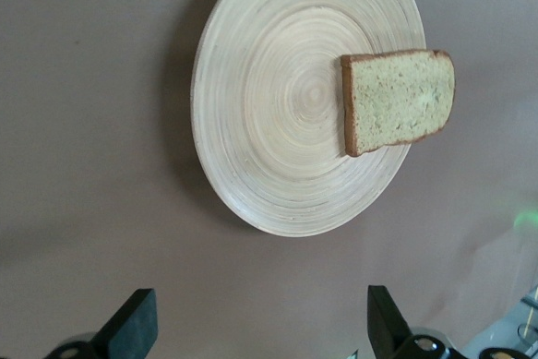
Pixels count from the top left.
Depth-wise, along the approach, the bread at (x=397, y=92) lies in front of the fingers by 26 centimetres.
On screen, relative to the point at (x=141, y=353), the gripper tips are higher.
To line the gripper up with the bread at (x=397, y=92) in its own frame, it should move 14 centimetres to the right and 12 centimetres up.
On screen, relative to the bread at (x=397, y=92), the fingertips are lower.
